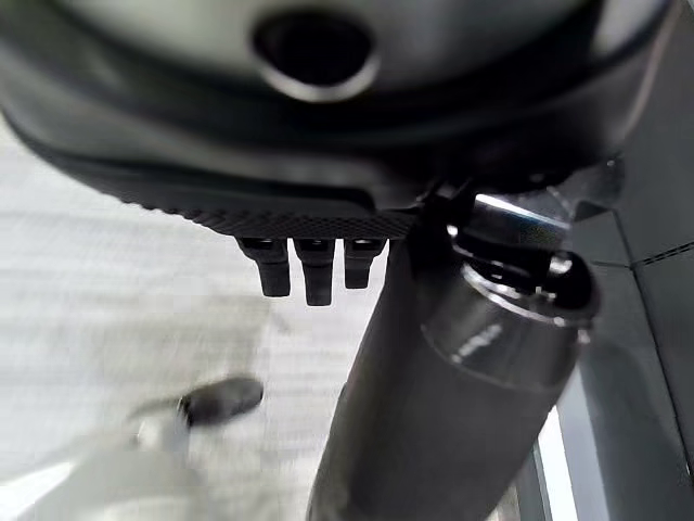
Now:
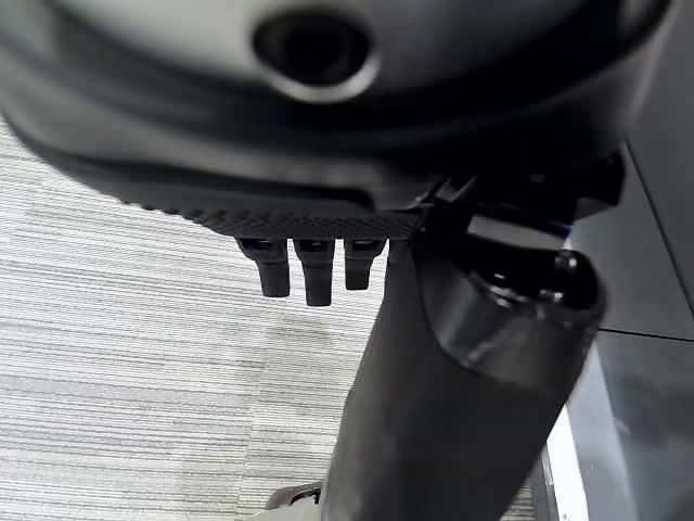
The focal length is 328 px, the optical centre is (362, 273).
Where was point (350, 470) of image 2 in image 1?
on the gripper
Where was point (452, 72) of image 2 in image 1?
on the gripper
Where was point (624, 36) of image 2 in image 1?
on the gripper
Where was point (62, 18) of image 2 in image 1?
on the gripper
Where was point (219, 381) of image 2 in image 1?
[245, 300]
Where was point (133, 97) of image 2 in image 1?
on the gripper
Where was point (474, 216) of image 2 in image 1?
on the gripper
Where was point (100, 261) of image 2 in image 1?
hidden
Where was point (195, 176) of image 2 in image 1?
on the gripper
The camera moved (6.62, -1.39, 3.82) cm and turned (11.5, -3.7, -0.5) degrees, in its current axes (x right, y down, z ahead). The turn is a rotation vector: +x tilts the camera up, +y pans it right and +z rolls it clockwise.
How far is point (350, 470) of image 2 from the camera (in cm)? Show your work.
Match in image 1: it moves with the camera, so can't triangulate
Depth by eye ≈ 10.1 cm
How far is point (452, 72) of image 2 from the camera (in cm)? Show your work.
Match in image 1: it moves with the camera, so can't triangulate
Depth by eye ≈ 4.8 cm
